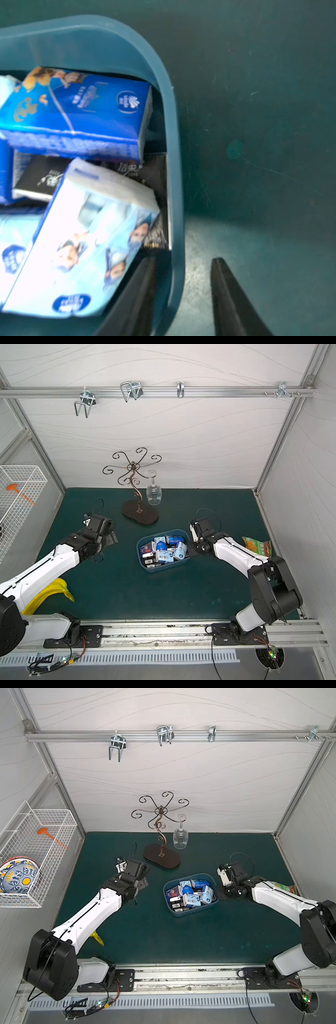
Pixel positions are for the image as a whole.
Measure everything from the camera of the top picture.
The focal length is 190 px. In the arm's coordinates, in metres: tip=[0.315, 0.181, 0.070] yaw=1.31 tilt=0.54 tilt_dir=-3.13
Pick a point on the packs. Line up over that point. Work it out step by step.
Packs: at (78, 116)
Where the gripper would land: (175, 273)
Gap right in the picture ≈ -0.053 m
Gap up in the picture ≈ 0.076 m
Picture right, in the arm's axes = (cos(yaw), sin(yaw)) = (cos(1.31), sin(1.31)) = (0.258, 0.966)
Picture up, in the arm's axes = (-sin(yaw), cos(yaw)) = (-0.966, 0.258)
Move = gap right · picture right + gap up · picture up = -0.053 · (0.258, 0.966) + 0.076 · (-0.966, 0.258) = (-0.087, -0.032) m
New position = tip + move = (0.315, 0.181) + (-0.087, -0.032) = (0.228, 0.149) m
Length of the move = √((-0.087)² + (-0.032)²) = 0.093 m
Already lined up (within 0.02 m)? 0.093 ≥ 0.02, so no
